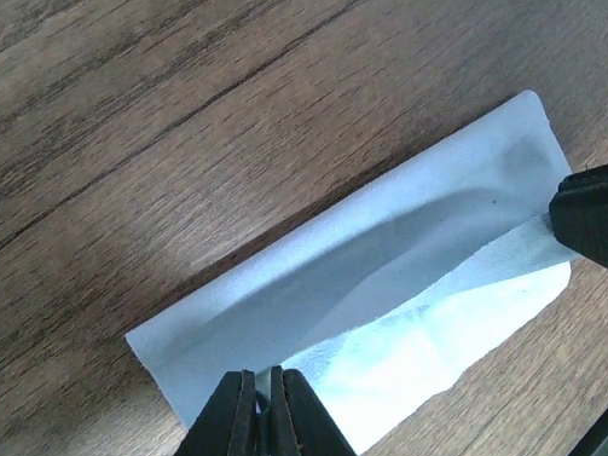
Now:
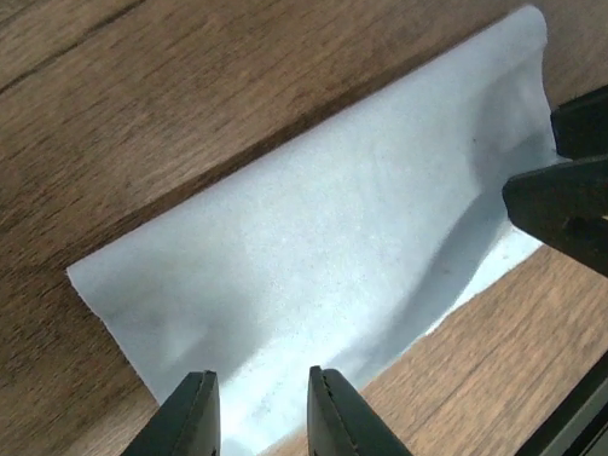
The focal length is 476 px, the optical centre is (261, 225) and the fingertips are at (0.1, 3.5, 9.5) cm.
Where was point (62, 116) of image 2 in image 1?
[134, 208]
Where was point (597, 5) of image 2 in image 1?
[598, 90]
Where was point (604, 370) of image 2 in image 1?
out of view
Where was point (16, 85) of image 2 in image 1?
[97, 182]
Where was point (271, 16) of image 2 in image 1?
[313, 114]
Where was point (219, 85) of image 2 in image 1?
[267, 175]
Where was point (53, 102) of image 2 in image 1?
[127, 196]
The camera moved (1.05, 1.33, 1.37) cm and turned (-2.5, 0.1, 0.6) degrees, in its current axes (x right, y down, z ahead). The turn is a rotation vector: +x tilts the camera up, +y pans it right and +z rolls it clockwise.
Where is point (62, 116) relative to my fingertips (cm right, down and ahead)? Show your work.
In image 1: (134, 208)
Lens distortion: small
Without the rotation = (134, 208) rotated by (2.5, -0.1, -0.6) degrees = (133, 188)
Parallax in y = 188 − 116 = 72 px
Pixels from centre = 188 − 225 = -37 px
Depth = (focal length × move down − pixels from centre × move ahead) / parallax = (476 × 1.33 − (-37) × 1.37) / 72 = (633.08 − (-50.69)) / 72 = 683.77 / 72 = 9.5 cm
Right of the camera = (x − centre x) × depth / focal length = (62 − 261) × 9.5 / 476 = -4.0 cm
Down from the camera = (y − centre y) × depth / focal length = (116 − 225) × 9.5 / 476 = -2.2 cm
Offset = (right, down, depth) − fingertips = (-4.0, -2.2, 9.5) − (0.1, 3.5, 9.5) = (-4.1, -5.7, 0.0) cm
If I closed now, would that point be between the fingertips? no
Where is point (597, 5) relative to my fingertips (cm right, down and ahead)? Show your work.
In image 1: (598, 90)
Lens distortion: small
Without the rotation = (598, 90) rotated by (2.5, -0.1, -0.6) degrees = (600, 64)
Parallax in y = 64 − 5 = 59 px
Pixels from centre = 64 − 225 = -161 px
Depth = (focal length × move down − pixels from centre × move ahead) / parallax = (476 × 1.33 − (-161) × 1.37) / 59 = (633.08 − (-220.57)) / 59 = 853.65 / 59 = 14.5 cm
Right of the camera ≈ 10.4 cm
Down from the camera ≈ -6.8 cm
Offset = (right, down, depth) − fingertips = (10.4, -6.8, 14.5) − (0.1, 3.5, 9.5) = (10.3, -10.3, 5.0) cm
If I closed now, would that point be between the fingertips? no
